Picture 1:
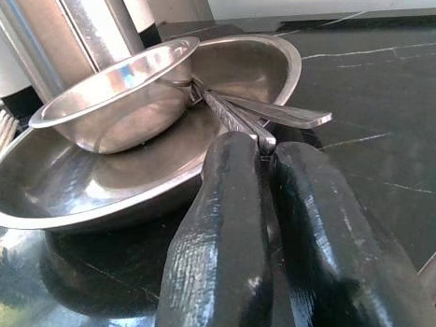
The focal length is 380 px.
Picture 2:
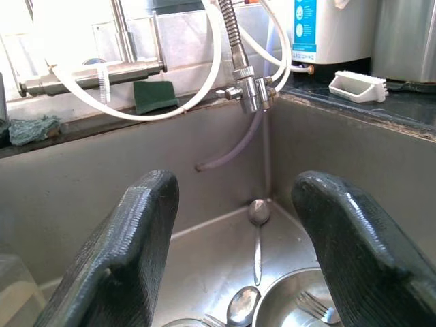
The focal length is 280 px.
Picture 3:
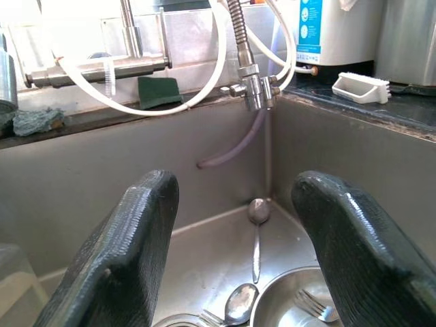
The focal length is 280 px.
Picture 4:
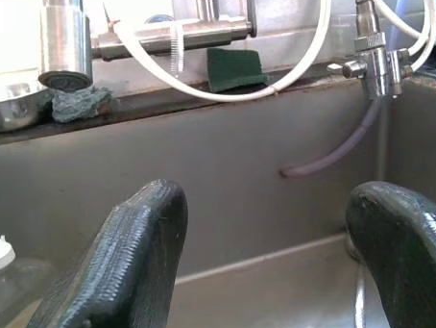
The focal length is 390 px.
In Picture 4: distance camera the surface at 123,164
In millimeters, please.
405 millimetres
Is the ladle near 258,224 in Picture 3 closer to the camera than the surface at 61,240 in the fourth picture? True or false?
false
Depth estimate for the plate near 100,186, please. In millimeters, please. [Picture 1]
228 millimetres
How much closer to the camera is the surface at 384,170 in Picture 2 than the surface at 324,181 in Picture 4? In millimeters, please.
185 millimetres
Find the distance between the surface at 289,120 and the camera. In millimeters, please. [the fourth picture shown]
429 millimetres
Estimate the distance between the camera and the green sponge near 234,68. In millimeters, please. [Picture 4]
439 millimetres
